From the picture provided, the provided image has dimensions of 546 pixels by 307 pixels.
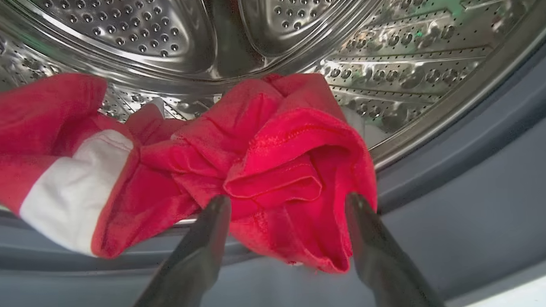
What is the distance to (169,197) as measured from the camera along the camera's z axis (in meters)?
0.167

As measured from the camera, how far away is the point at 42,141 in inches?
6.25

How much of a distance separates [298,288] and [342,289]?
0.023 metres

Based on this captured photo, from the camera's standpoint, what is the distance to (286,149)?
0.148 metres

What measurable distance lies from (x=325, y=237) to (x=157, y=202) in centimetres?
9.5

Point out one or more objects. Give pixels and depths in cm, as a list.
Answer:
- grey gasket [500,184]: 13.3 cm
- red clothes [275,150]: 14.6 cm

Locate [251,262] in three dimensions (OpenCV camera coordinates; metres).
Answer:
(-0.012, 0.062, 0.161)

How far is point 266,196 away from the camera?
156 mm

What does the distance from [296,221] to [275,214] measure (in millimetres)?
13

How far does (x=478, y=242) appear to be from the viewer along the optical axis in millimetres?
128

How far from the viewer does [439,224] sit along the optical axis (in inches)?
5.64

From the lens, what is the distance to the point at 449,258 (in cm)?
13.2

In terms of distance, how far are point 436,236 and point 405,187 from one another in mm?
33

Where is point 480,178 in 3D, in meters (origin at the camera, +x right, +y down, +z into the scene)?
(0.106, 0.013, 0.140)

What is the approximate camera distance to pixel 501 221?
0.125 m
